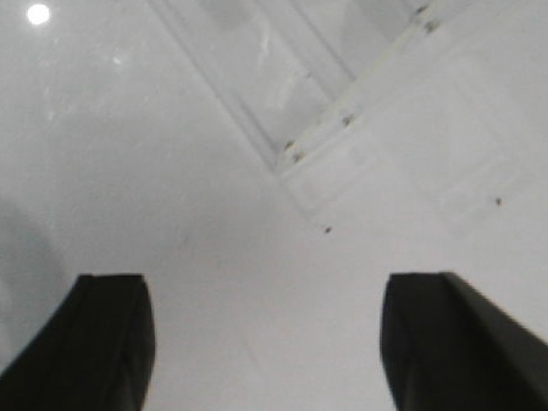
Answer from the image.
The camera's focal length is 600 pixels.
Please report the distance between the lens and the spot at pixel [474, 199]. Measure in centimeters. 31.6 cm
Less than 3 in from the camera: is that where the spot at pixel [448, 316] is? no
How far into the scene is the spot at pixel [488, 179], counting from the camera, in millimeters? 319 mm
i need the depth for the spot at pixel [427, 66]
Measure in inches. 12.9 in
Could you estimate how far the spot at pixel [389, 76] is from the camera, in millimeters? 326 mm
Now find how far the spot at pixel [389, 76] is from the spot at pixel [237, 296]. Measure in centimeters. 14.4 cm
